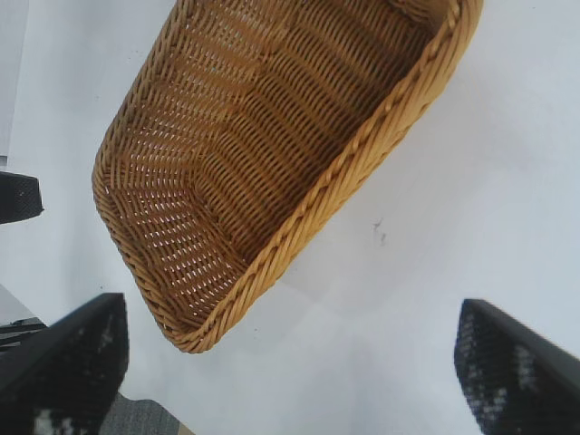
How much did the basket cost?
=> I can't tell the basket's price from a photo.
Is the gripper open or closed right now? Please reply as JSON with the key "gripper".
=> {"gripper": "open"}
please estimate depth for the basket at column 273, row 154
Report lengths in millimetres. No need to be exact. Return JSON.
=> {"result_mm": 352}
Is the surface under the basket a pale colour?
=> Yes, it's whitish.
